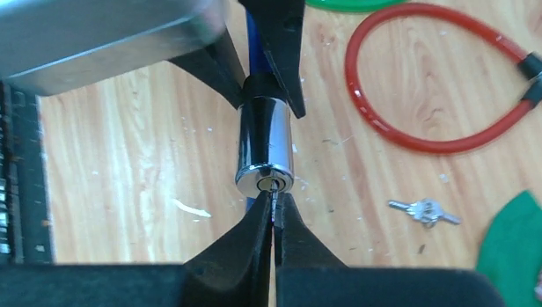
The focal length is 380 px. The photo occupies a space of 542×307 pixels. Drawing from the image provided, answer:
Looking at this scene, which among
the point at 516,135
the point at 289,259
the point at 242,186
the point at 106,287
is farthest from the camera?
the point at 516,135

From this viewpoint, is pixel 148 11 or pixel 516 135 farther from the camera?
pixel 516 135

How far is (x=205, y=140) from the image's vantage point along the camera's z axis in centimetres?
34.7

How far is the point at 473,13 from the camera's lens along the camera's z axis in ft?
1.381

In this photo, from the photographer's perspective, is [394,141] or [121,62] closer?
[121,62]

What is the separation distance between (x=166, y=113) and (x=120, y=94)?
4.4 centimetres

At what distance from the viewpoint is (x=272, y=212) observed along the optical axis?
0.119 metres

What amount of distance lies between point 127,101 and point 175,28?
12.12 inches

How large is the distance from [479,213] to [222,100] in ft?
0.891

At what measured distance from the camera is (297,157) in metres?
0.352

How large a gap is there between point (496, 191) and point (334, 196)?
169mm

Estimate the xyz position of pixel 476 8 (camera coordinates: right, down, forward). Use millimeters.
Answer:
(239, -169, 423)

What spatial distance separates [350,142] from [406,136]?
5.5cm

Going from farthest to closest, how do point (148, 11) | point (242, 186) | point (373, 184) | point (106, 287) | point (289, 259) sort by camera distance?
point (373, 184) → point (242, 186) → point (289, 259) → point (148, 11) → point (106, 287)

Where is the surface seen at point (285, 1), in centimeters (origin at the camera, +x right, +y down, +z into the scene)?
(0.5, -5.1, 12.6)

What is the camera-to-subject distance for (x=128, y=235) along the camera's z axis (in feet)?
1.044

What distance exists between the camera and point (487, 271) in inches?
13.22

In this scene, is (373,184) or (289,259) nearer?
(289,259)

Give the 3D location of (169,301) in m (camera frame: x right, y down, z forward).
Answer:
(-0.009, 0.013, 0.033)

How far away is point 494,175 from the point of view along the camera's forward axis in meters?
0.371

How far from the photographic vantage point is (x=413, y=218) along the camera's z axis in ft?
1.138

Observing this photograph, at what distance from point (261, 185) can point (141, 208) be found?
202 millimetres

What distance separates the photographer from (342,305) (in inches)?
1.23
